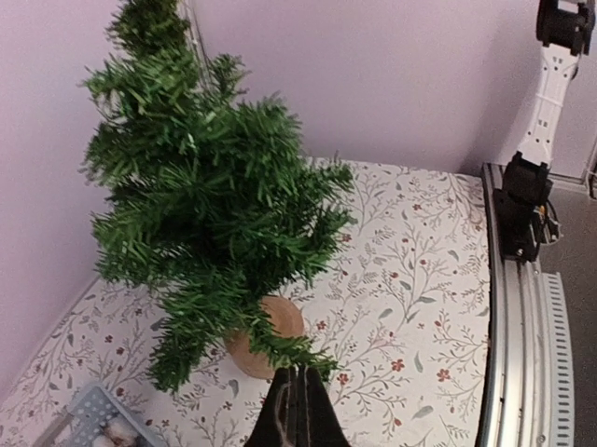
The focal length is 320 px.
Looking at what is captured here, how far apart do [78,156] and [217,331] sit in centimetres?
51.3

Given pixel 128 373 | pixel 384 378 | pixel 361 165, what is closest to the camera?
pixel 384 378

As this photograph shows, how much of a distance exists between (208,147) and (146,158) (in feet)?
0.14

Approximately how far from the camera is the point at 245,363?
0.36m

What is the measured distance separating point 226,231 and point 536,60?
692 mm

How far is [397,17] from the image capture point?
0.55m

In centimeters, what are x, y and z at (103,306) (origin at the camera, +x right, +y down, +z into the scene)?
(-36.2, 16.5, 50.9)

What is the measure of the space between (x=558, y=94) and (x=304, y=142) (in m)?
0.63

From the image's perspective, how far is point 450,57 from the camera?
1.827 ft

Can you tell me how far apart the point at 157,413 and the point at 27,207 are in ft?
1.37

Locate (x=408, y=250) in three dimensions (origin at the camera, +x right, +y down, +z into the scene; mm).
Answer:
(192, 53, 519)

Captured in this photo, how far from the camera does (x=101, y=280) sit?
56.3cm

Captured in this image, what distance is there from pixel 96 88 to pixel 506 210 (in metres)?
0.61

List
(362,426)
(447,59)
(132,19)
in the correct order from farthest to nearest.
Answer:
(447,59), (362,426), (132,19)

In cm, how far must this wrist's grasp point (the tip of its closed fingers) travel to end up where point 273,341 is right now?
18.2

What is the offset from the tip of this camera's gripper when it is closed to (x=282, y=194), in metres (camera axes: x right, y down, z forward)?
(-0.009, -0.068, 0.111)

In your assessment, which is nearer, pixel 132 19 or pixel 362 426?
pixel 132 19

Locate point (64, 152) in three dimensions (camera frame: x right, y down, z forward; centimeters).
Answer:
(-44.0, -12.8, 48.9)

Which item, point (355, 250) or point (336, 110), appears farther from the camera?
point (336, 110)

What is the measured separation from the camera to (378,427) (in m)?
0.31

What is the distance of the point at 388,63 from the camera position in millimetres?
622

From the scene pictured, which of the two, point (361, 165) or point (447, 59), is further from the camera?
point (361, 165)

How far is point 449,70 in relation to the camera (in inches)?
22.67

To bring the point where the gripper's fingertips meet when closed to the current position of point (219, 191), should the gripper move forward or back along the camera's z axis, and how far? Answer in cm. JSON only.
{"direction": "forward", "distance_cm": 10.1}

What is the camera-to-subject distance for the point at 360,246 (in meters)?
0.54

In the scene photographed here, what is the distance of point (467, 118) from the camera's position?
0.63 m

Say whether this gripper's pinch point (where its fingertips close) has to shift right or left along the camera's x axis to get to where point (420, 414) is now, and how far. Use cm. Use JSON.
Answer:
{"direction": "right", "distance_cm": 15.0}
